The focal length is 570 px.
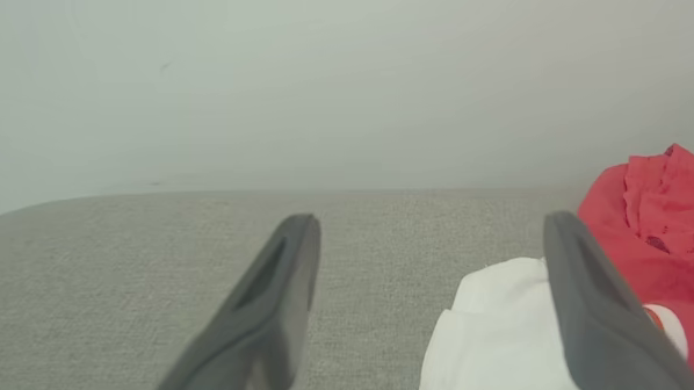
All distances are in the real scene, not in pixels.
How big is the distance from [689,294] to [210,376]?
0.29 m

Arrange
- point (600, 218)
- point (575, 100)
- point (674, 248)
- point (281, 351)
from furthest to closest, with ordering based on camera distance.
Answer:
point (575, 100)
point (600, 218)
point (674, 248)
point (281, 351)

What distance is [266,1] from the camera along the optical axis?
1.904 feet

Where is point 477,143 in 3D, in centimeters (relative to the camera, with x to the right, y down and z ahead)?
(14.3, -5.8, 61.5)

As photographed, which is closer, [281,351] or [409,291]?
[281,351]

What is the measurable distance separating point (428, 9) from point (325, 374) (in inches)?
15.67

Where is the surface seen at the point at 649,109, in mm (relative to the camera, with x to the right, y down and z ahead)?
(324, -93, 567)

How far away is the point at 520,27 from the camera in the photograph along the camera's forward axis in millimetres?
549

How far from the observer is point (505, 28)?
1.809ft

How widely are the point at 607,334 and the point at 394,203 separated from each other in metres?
0.36

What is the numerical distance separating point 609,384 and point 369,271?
278mm

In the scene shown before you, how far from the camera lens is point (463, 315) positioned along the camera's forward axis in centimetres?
28.4

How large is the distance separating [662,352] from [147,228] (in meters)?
0.40

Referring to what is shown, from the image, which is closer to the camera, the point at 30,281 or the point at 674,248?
the point at 674,248

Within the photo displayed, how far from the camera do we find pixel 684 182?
405 mm

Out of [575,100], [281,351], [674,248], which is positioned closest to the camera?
[281,351]

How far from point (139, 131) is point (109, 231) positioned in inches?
10.56

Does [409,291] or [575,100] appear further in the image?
[575,100]

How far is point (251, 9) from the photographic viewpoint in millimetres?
586

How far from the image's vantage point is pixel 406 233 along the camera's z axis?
1.264 feet

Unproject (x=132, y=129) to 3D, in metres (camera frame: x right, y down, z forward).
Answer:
(-0.232, -0.073, 0.676)

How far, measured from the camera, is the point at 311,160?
0.66 m

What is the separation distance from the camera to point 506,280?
29.8cm
